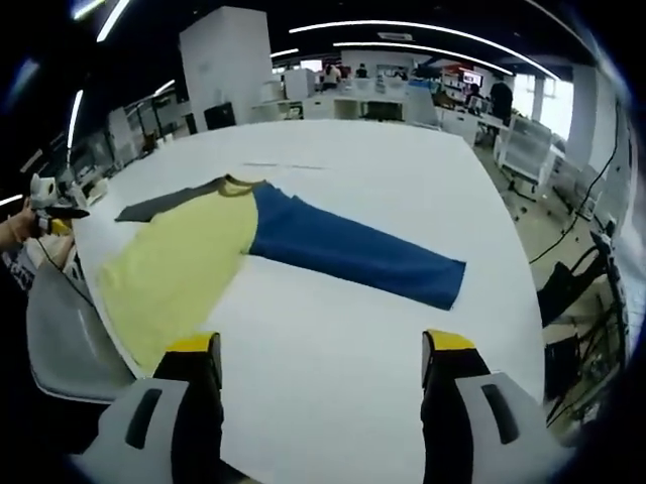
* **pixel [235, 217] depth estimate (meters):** 0.39
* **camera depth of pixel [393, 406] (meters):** 0.15
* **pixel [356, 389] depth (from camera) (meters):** 0.17
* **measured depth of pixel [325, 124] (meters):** 0.90
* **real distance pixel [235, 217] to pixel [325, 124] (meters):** 0.74
